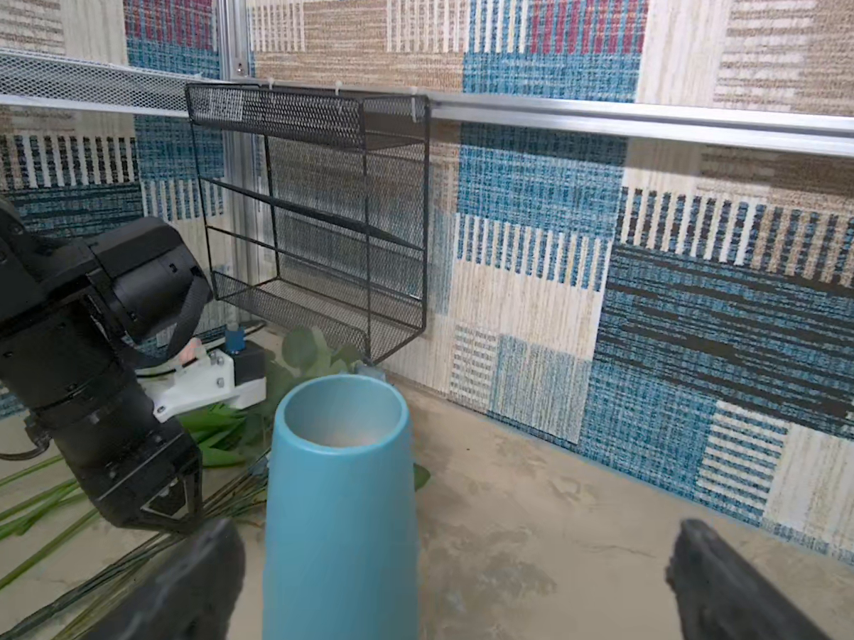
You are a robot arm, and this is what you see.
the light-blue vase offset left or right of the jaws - Left by 5.2 centimetres.
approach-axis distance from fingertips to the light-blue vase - 10.2 centimetres.
